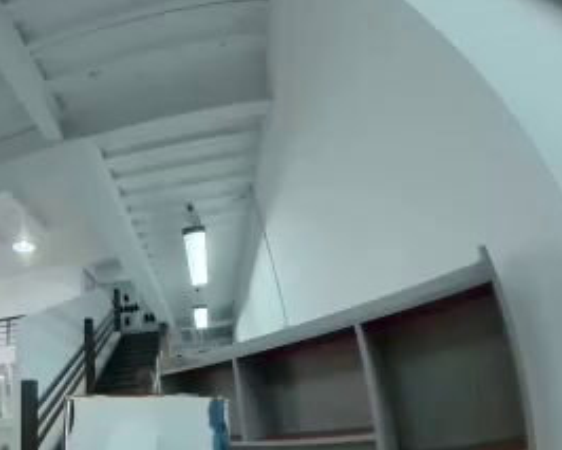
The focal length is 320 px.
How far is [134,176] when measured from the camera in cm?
240.2

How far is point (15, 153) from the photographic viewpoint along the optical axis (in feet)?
5.002

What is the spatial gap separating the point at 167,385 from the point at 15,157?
1702mm

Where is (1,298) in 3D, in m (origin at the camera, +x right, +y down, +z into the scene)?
(-4.655, 1.104, 3.875)

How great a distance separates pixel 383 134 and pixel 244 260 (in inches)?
124.42

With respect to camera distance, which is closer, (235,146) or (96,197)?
(96,197)

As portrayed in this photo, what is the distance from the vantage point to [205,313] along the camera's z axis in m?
4.819

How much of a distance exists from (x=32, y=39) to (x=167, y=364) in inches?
68.41

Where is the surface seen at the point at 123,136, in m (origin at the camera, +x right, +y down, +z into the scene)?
(-0.895, -0.580, 1.789)

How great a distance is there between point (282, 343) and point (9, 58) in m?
1.685

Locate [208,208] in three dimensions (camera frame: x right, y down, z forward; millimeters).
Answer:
(-676, -174, 3078)

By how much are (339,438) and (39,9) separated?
2035mm

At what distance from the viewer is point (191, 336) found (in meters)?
5.627

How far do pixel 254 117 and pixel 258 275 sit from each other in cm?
150.9

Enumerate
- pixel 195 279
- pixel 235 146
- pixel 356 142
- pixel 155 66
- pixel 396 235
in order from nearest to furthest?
1. pixel 396 235
2. pixel 356 142
3. pixel 155 66
4. pixel 235 146
5. pixel 195 279

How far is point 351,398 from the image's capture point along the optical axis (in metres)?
0.697

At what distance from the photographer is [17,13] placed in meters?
1.121

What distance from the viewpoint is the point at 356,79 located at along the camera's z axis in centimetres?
112.6

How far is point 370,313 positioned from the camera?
0.650 metres

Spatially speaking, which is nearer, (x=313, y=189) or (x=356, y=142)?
(x=356, y=142)

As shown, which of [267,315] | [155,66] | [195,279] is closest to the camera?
[155,66]

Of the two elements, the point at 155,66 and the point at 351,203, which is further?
the point at 155,66

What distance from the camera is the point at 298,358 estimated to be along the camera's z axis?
2.603 feet
